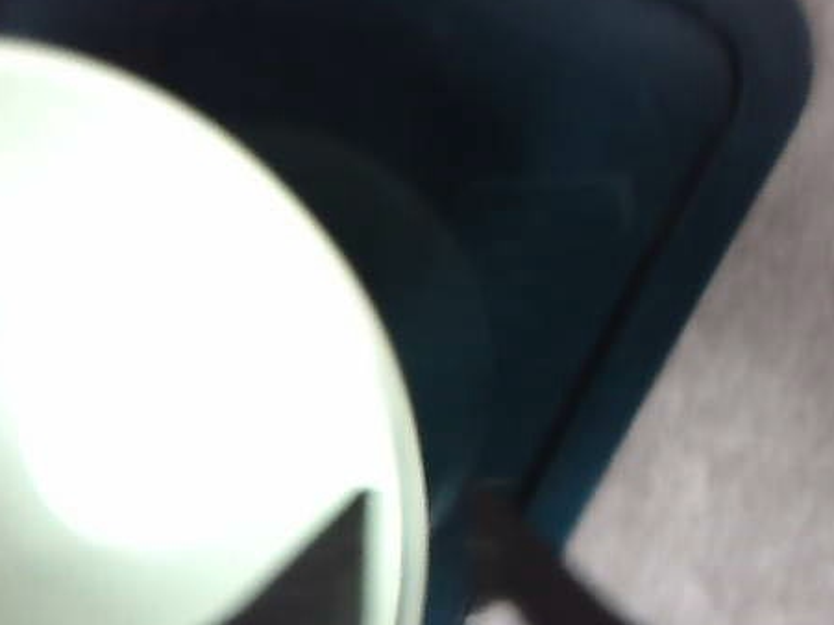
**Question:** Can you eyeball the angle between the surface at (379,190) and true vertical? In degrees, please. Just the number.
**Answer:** 89

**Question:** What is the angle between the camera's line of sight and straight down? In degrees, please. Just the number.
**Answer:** 11

